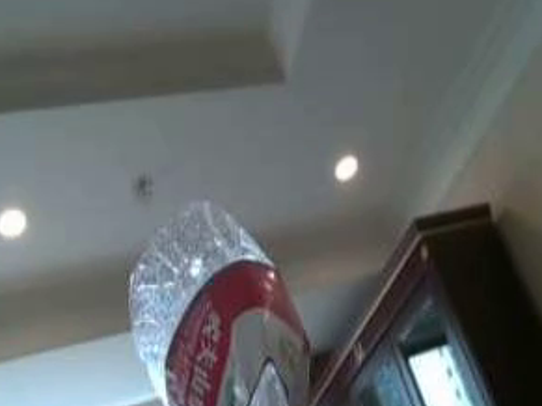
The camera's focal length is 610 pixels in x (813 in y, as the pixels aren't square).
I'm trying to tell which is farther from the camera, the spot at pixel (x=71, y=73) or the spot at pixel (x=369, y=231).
the spot at pixel (x=369, y=231)

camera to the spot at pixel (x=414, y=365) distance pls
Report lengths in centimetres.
288 cm

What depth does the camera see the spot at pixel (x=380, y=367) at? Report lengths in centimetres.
313 cm

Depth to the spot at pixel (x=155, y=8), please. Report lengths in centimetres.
214 cm

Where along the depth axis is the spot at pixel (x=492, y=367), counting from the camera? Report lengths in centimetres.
249 cm

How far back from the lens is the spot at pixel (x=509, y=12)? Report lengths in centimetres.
274 cm

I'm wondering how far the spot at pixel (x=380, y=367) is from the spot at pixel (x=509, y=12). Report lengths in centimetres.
138 cm

